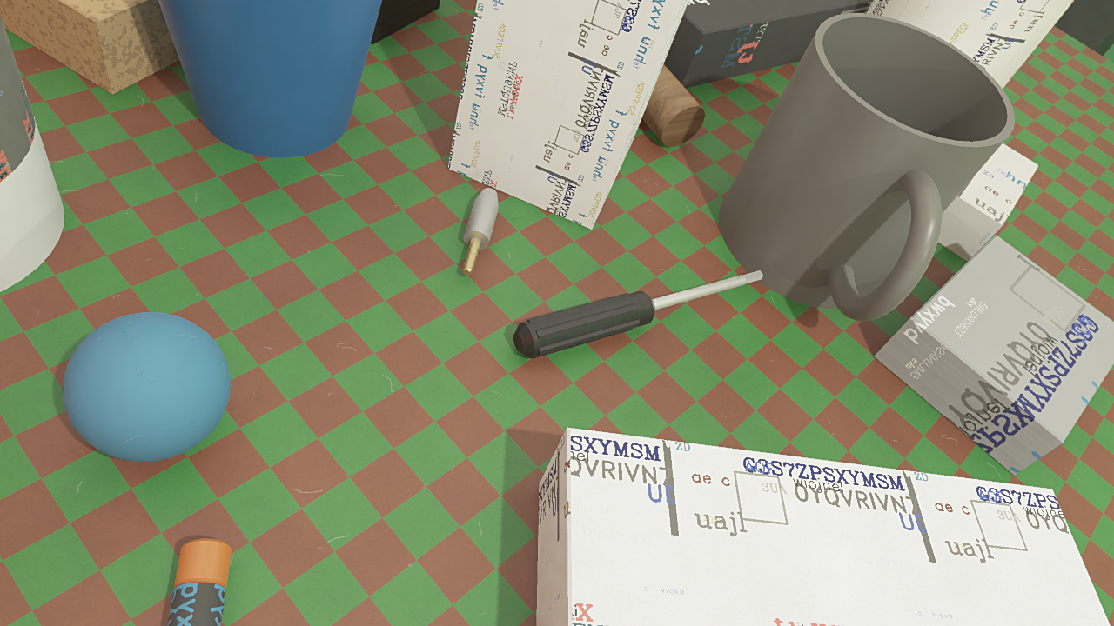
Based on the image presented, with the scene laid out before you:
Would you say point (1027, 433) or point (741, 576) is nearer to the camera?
point (741, 576)

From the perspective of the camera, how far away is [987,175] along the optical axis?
395mm

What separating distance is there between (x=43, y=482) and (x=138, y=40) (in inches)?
7.35

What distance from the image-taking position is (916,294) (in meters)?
0.369

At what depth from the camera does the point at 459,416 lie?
0.889ft

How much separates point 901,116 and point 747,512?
0.213 meters

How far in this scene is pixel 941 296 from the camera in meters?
0.327

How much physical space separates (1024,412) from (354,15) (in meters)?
0.287

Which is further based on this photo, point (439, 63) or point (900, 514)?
point (439, 63)

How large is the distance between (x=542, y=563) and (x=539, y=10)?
0.610 ft

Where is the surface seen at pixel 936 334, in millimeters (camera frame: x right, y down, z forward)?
(149, 8, 312)

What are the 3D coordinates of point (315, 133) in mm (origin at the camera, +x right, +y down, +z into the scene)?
(-98, -73, 321)

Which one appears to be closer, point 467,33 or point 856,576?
point 856,576

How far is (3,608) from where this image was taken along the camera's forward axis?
204mm

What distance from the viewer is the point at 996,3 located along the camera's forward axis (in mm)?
392

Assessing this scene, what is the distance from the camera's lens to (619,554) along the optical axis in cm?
21.1

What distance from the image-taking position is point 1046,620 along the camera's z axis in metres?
0.230
